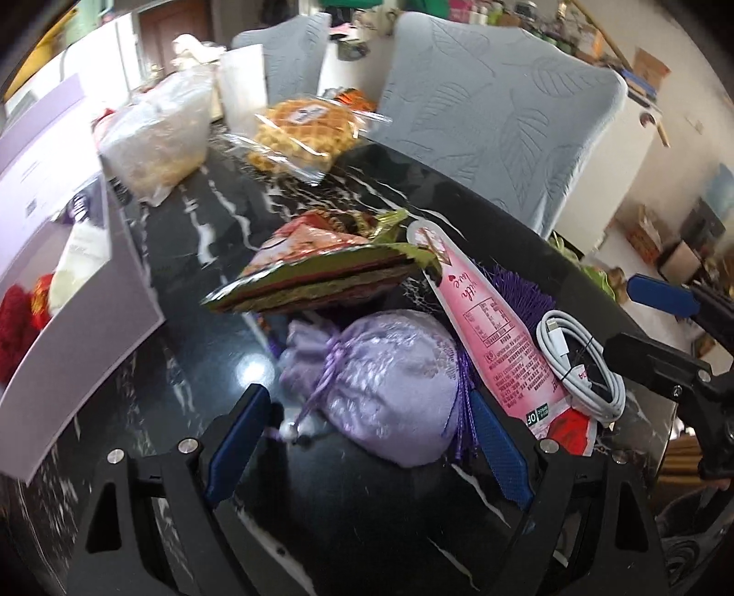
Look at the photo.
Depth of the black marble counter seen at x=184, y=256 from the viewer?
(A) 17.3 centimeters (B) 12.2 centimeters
A

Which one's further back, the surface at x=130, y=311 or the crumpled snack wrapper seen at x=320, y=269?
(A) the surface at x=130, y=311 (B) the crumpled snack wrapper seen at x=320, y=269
A

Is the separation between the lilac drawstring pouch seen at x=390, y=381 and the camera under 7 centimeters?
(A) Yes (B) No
B

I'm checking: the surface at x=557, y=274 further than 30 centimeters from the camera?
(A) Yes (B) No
B

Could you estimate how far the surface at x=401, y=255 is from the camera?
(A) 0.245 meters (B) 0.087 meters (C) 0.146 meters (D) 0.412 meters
B

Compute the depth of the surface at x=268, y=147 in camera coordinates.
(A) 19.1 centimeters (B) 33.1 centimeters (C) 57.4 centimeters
A

